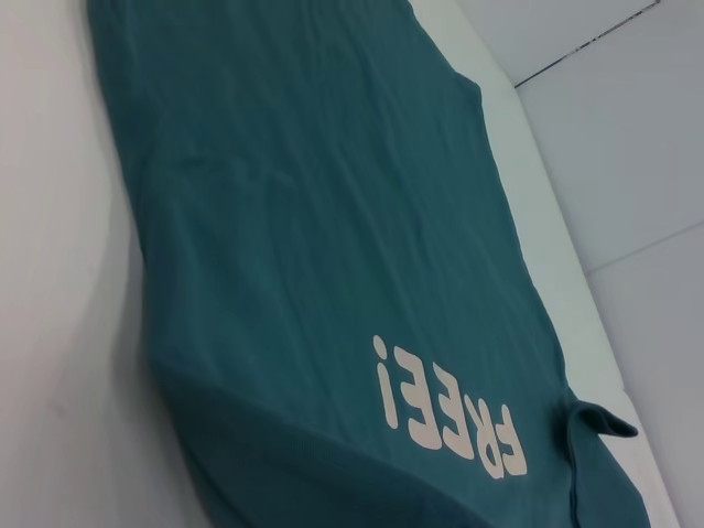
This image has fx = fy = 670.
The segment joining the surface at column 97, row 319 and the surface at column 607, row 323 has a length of 34 inches.
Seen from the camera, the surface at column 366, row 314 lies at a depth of 14 inches.
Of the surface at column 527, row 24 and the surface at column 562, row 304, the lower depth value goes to the surface at column 562, row 304.
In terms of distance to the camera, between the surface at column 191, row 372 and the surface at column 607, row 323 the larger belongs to the surface at column 607, row 323.
